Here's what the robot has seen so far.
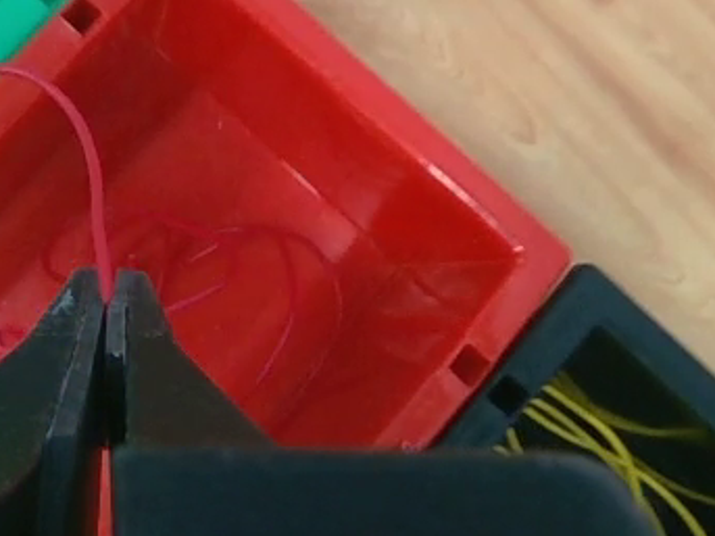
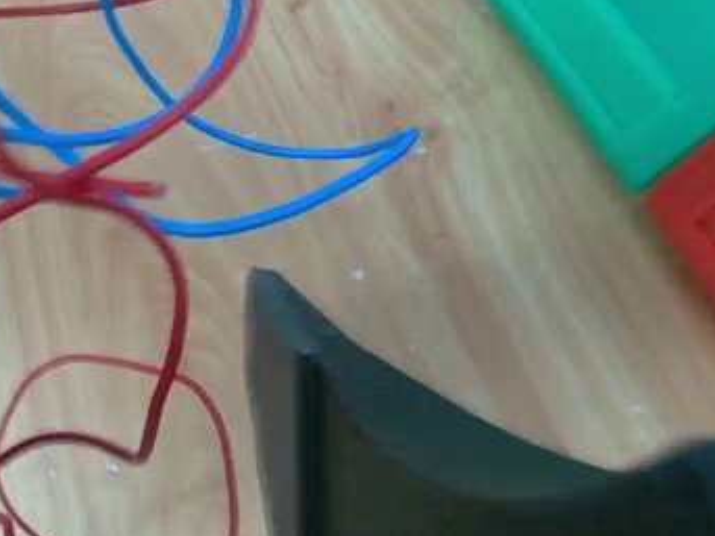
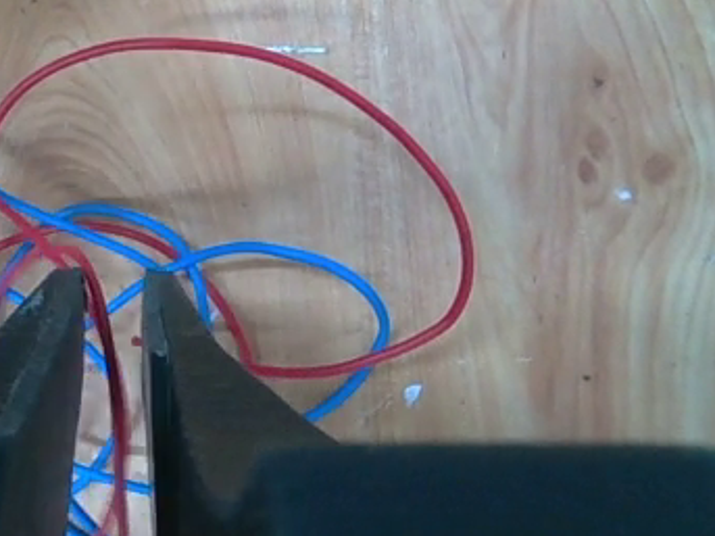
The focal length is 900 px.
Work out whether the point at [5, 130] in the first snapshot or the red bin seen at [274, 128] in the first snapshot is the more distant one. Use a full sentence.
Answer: Depth comparison of the point at [5, 130] in the first snapshot and the red bin seen at [274, 128] in the first snapshot: the farther is the red bin seen at [274, 128] in the first snapshot.
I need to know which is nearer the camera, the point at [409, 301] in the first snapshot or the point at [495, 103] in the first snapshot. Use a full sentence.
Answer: Comparing how far the point at [409, 301] in the first snapshot and the point at [495, 103] in the first snapshot are from the camera, the nearer is the point at [409, 301] in the first snapshot.
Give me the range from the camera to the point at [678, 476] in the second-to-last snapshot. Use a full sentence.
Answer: The distance between the lens and the point at [678, 476] in the second-to-last snapshot is 0.038 m.
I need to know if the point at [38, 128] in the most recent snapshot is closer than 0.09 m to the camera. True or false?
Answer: False
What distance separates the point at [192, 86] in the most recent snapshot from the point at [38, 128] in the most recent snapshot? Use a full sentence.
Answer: The distance separating the point at [192, 86] in the most recent snapshot and the point at [38, 128] in the most recent snapshot is roughly 0.035 m.
